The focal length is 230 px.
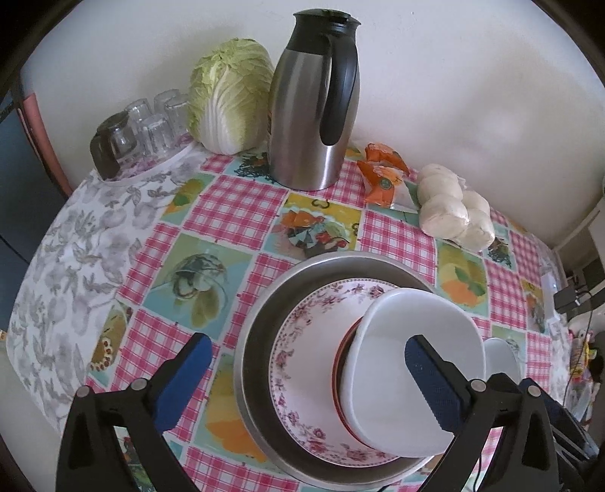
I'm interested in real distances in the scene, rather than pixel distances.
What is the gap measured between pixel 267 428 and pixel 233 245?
22.2 centimetres

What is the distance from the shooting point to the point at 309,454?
141 mm

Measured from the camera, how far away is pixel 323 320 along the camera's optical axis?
0.730 feet

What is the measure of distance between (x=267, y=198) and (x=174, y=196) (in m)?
0.16

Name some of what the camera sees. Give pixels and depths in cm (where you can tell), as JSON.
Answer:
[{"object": "white square bowl", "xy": [381, 372]}, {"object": "steel thermos jug", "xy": [313, 117], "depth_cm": 25.1}, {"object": "cabbage", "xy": [226, 101], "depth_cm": 26.0}, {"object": "orange packet", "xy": [382, 177], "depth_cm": 32.8}, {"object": "floral plate", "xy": [306, 352], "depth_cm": 20.8}, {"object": "round metal tray", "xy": [261, 314], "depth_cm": 19.5}]

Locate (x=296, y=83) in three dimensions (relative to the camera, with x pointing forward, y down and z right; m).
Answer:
(0.216, -0.221, -0.012)

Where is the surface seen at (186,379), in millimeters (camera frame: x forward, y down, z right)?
(79, 47, -50)

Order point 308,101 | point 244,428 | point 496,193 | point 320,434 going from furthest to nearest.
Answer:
point 496,193 > point 308,101 > point 244,428 > point 320,434

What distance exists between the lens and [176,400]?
0.07m

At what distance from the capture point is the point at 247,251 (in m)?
0.29

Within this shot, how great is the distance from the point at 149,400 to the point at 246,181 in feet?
1.16

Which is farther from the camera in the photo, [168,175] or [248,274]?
[168,175]

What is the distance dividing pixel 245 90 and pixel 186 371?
344 mm

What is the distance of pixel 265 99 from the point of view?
0.939 feet

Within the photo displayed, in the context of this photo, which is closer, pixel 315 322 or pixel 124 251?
pixel 315 322

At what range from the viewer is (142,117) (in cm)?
35.3

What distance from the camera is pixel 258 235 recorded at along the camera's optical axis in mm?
302

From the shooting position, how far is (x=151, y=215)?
303 mm
